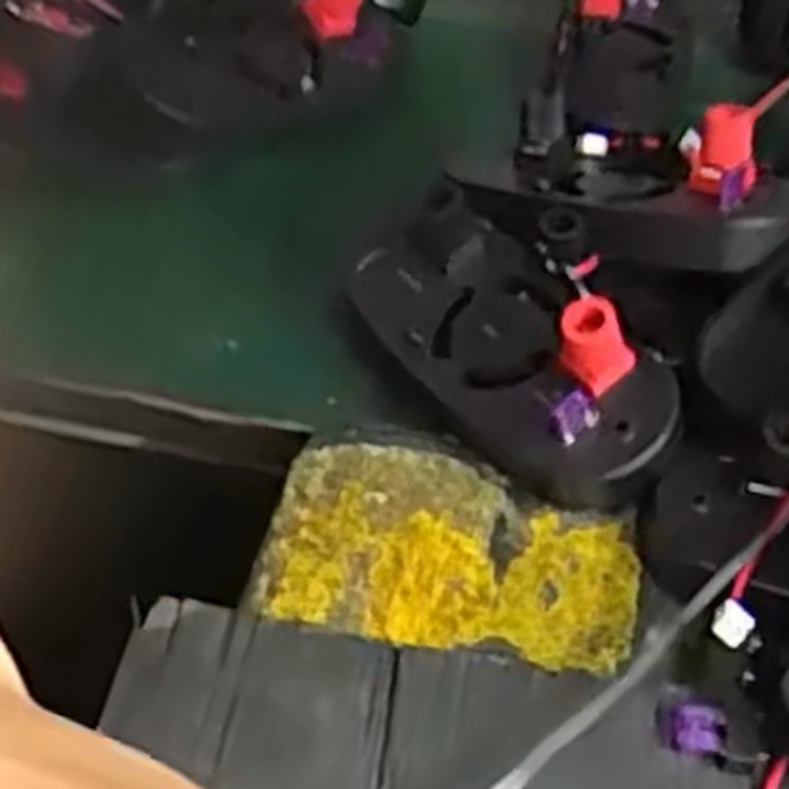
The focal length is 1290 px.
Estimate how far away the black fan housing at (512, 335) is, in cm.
35.6
